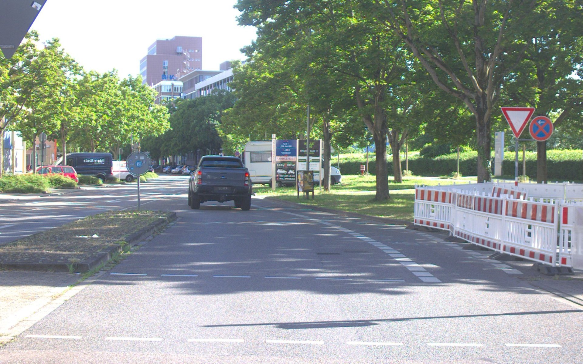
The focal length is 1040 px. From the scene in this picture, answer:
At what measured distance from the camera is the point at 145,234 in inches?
767

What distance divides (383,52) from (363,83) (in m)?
5.05

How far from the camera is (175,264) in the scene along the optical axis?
50.2ft

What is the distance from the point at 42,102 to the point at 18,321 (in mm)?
57176

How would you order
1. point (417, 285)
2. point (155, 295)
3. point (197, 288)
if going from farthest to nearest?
point (417, 285)
point (197, 288)
point (155, 295)

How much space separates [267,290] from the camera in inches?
493

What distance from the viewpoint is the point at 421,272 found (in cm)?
1494

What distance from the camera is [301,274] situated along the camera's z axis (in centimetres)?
1457

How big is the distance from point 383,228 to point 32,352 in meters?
17.2

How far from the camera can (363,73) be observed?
37047 millimetres

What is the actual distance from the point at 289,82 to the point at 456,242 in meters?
28.7

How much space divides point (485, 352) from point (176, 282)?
550 cm

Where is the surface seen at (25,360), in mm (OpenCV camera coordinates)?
(-1950, 1342, 7695)

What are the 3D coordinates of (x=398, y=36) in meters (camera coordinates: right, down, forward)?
(3.64, -4.73, 34.78)

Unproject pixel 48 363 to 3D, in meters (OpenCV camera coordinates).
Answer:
(-1.79, 1.37, 7.73)

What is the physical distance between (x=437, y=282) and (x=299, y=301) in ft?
9.31

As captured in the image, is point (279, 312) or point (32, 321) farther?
point (279, 312)

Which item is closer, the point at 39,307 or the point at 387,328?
the point at 387,328

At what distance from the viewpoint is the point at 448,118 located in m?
49.5

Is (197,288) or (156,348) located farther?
(197,288)

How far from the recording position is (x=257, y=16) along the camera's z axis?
38722 mm

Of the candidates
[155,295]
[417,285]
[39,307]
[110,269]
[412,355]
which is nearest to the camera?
[412,355]

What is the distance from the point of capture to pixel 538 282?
14.2 meters
